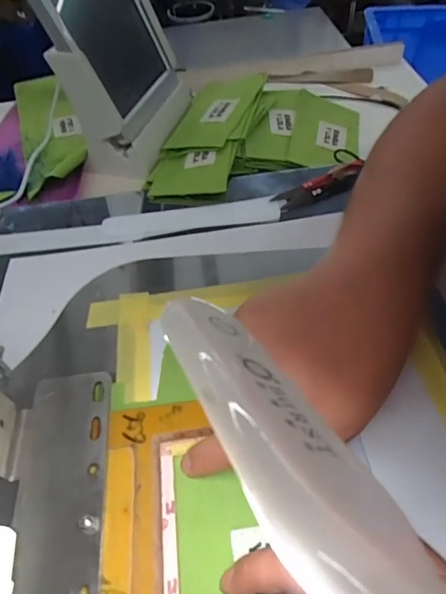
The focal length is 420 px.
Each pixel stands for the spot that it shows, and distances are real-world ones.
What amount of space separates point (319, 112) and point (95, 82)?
279 mm

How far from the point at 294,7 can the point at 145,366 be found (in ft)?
6.281

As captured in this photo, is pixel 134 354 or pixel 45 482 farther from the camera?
pixel 134 354

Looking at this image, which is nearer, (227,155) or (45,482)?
(45,482)

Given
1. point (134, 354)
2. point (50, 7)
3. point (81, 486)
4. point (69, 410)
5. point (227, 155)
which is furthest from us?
point (227, 155)

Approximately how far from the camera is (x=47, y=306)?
1.127 feet

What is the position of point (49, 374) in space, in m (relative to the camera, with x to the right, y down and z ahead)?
(-0.125, 0.056, 0.300)

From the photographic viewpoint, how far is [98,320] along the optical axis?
332 mm

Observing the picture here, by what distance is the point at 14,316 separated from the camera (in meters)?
0.337

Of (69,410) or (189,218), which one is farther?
(189,218)

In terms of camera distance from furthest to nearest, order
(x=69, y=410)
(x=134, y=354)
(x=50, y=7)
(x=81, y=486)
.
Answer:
(x=50, y=7), (x=134, y=354), (x=69, y=410), (x=81, y=486)

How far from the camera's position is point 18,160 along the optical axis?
0.494 metres

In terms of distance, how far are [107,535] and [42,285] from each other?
0.690ft

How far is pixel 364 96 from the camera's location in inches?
22.01

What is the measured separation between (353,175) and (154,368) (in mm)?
280

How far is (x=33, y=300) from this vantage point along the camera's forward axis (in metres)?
0.346

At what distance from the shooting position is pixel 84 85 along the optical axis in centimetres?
39.8

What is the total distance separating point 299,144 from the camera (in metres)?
0.477

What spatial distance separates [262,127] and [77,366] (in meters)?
0.326

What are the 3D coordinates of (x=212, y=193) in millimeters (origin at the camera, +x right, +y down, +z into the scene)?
(-10, -102, 412)

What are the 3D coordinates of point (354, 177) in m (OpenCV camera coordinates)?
(0.133, -0.121, 0.421)

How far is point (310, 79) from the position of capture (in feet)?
1.990
